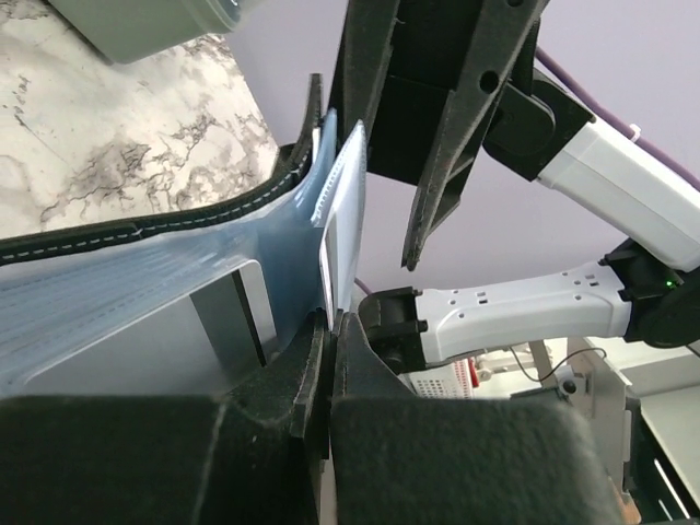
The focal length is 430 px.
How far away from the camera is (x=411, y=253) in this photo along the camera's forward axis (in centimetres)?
16.3

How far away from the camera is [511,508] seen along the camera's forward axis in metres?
0.029

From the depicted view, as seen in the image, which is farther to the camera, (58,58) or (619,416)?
(619,416)

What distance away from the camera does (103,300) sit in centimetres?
9.9

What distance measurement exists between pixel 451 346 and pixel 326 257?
33.3cm

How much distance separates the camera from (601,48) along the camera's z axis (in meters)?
0.556

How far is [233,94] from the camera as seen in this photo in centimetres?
55.7

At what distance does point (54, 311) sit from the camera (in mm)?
96

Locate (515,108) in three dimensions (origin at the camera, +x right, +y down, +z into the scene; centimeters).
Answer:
(9.9, -9.7, 26.0)

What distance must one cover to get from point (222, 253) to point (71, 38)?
0.322m

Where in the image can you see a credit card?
(348, 208)

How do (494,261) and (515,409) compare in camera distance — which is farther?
(494,261)

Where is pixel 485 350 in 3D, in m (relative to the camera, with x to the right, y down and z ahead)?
(0.133, 0.084, 0.434)

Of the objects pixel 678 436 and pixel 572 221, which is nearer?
pixel 572 221

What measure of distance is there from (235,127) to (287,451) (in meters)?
0.535

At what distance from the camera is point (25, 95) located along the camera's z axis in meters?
0.264

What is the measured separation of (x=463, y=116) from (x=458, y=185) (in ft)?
0.175

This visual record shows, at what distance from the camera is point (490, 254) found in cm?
72.8

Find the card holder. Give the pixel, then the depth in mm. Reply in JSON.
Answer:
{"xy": [132, 290], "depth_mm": 100}
